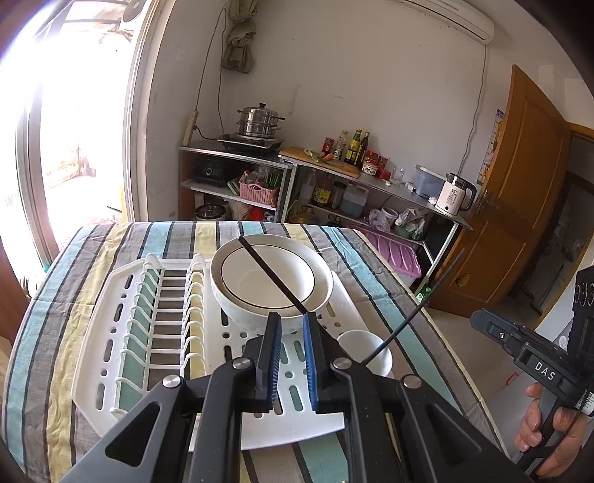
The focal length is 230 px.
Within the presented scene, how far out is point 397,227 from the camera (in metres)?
1.481

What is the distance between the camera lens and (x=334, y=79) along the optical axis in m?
1.177

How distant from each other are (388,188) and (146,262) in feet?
3.949

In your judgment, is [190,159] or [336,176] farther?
[336,176]

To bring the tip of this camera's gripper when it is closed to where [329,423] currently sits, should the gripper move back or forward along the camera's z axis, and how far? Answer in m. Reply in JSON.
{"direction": "forward", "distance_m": 0.067}

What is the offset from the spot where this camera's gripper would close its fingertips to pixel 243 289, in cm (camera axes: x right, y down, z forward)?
(-5.8, -0.1, 12.9)

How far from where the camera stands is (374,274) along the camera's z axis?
0.464 m

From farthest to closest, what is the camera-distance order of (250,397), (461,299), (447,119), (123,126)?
1. (461,299)
2. (447,119)
3. (123,126)
4. (250,397)

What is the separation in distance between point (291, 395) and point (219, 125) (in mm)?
1770

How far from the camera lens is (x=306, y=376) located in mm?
249

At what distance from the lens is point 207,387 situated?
0.218 ft

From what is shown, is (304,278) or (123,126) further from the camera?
(123,126)

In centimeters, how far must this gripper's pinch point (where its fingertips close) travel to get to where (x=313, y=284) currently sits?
15.4

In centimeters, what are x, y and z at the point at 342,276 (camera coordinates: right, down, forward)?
(9.3, 3.2, 43.6)

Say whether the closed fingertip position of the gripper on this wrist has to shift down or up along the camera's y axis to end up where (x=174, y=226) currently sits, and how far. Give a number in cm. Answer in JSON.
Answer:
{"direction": "up", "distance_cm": 10.7}

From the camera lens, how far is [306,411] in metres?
0.211

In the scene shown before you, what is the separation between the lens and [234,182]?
1.330 metres

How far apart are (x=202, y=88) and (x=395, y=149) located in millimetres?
1346

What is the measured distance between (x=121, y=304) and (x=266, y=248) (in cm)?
23.3

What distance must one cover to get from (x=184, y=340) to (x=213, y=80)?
5.211 feet

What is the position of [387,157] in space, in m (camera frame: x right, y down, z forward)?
(0.647, -0.715, 1.377)

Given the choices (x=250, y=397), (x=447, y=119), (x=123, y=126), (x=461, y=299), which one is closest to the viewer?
(x=250, y=397)

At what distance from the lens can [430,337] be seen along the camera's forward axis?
346mm

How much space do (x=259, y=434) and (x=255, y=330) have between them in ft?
0.396

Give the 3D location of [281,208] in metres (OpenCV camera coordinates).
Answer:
(-0.074, -0.300, 1.311)

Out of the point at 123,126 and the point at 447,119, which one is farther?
the point at 447,119

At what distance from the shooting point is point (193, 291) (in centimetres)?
31.1
